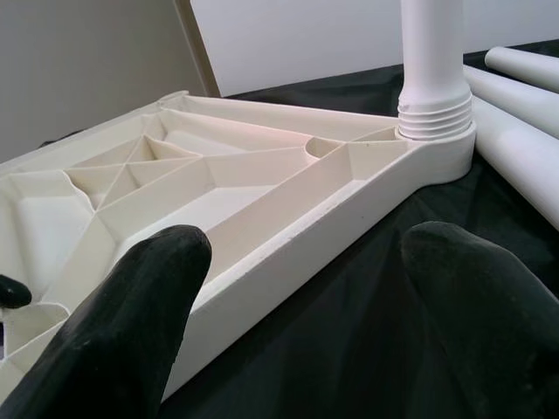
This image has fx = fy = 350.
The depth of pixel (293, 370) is 15.2 cm.
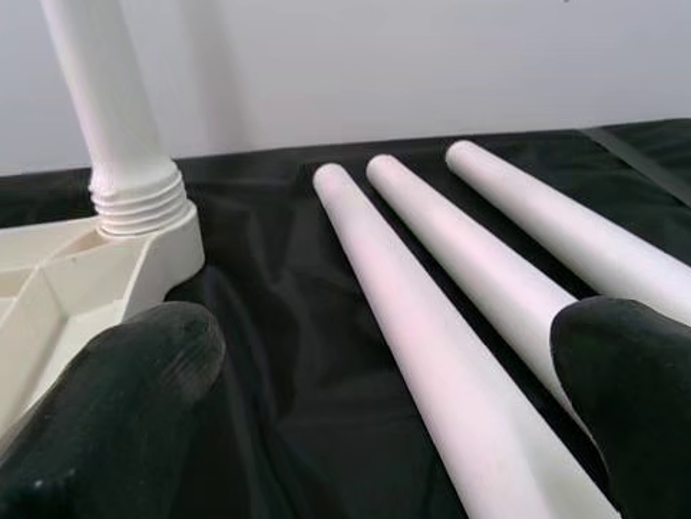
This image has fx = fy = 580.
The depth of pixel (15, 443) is 6.0 cm.
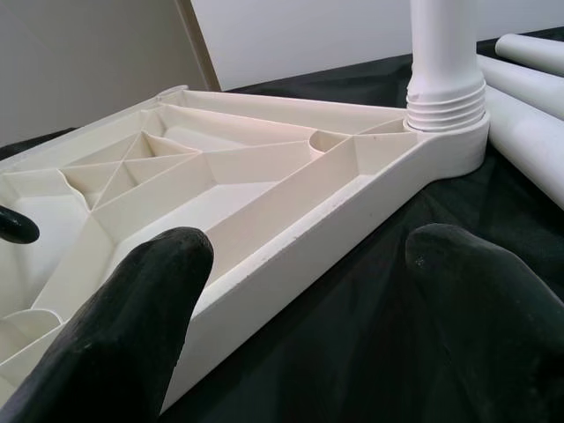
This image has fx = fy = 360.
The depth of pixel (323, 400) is 13.4 cm.
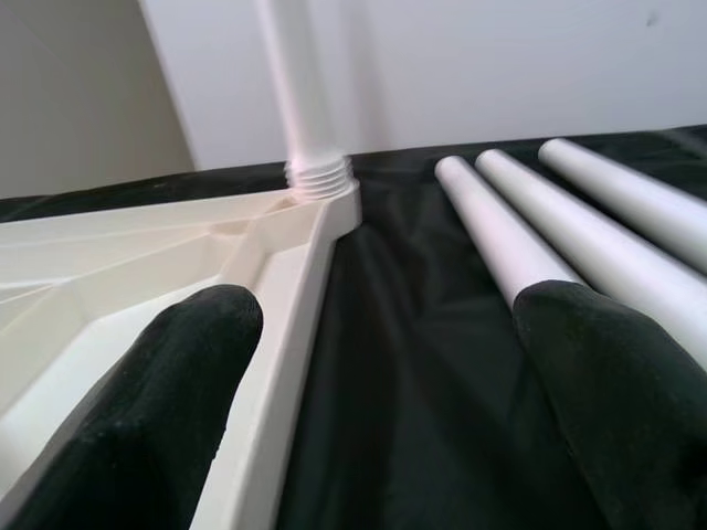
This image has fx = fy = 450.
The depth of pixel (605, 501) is 7.0 cm.
